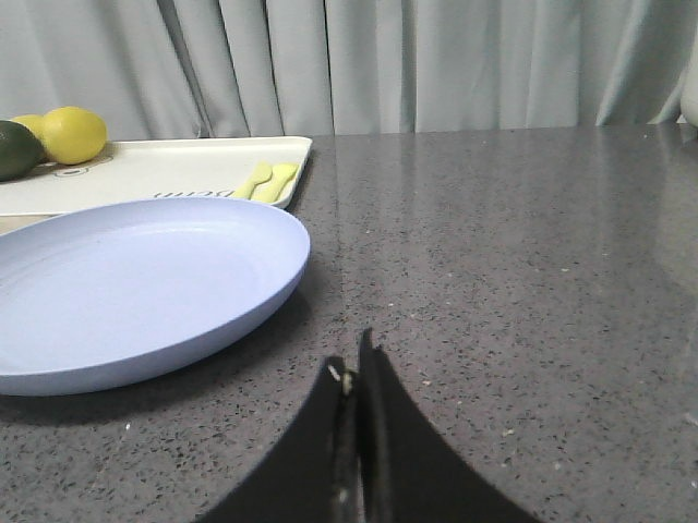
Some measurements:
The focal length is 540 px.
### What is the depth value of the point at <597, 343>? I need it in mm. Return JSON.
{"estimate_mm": 276}

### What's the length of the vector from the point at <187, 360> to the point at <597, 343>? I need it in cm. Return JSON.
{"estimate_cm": 20.4}

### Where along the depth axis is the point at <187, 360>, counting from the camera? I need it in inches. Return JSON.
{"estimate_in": 9.9}

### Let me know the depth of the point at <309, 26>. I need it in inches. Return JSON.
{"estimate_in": 27.2}

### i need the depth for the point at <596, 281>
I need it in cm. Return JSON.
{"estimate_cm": 33.4}

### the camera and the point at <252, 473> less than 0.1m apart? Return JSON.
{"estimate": true}

